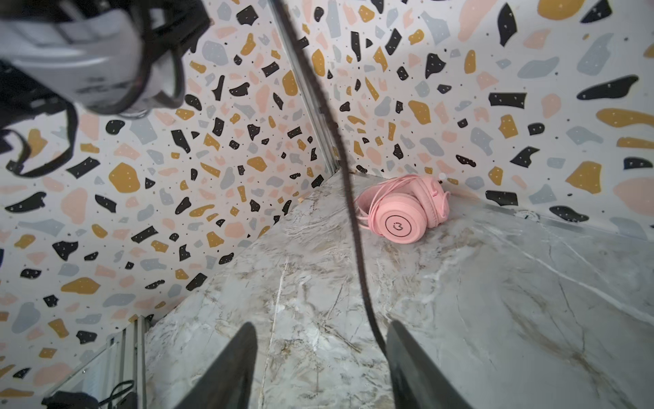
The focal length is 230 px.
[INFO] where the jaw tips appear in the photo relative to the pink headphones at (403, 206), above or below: Below.
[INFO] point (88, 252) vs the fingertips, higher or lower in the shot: Higher.
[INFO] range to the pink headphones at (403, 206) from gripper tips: 37.7 cm.
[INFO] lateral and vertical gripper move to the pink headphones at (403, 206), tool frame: Right by 15.8 cm, down by 11.5 cm.
